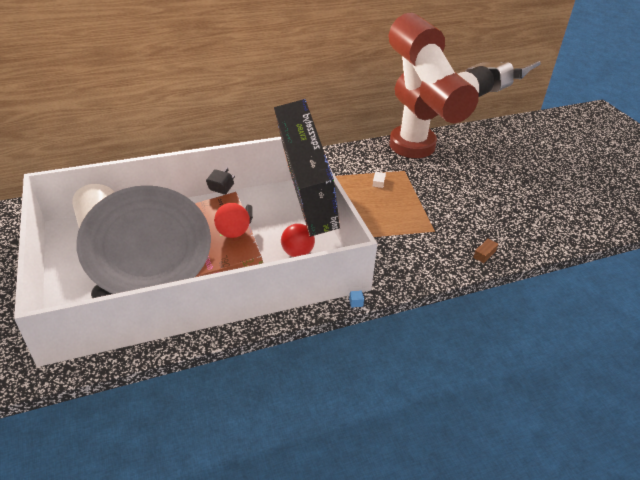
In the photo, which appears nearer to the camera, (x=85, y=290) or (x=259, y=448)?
(x=85, y=290)

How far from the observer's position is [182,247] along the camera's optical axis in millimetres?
1071

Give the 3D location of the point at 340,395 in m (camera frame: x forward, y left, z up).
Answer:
(1.743, -0.062, -0.469)

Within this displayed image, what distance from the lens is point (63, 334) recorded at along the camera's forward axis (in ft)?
3.048

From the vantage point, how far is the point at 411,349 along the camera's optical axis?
188.5 centimetres

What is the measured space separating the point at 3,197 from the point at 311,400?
103.1 cm

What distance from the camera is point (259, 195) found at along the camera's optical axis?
1.328 metres

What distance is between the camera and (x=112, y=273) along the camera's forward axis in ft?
3.336

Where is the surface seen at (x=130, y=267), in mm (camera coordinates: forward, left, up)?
(1034, 339, -49)

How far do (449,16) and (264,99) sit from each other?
592mm

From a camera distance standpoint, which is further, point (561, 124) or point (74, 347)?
point (561, 124)

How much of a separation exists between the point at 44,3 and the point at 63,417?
110.6cm

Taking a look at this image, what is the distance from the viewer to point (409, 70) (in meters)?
1.343

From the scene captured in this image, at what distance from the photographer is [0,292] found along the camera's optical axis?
107.7cm

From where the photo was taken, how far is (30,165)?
1.519 metres

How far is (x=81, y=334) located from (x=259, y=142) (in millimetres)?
564

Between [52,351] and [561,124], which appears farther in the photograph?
[561,124]
